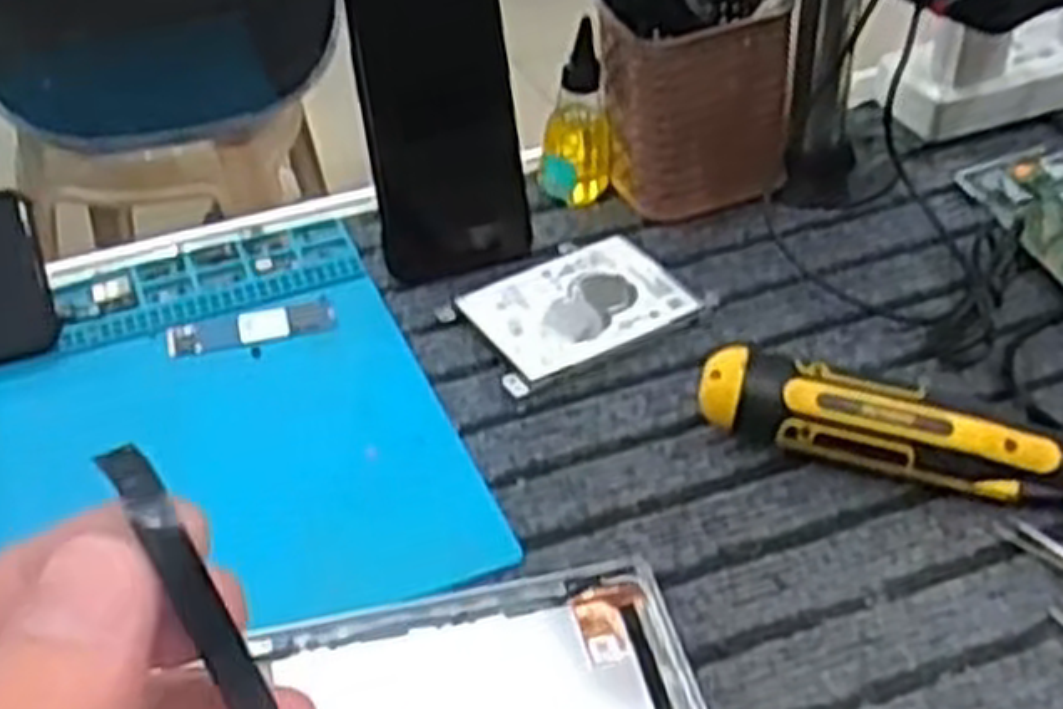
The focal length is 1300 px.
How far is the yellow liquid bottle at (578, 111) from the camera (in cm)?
67.1
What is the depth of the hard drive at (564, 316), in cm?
61.4
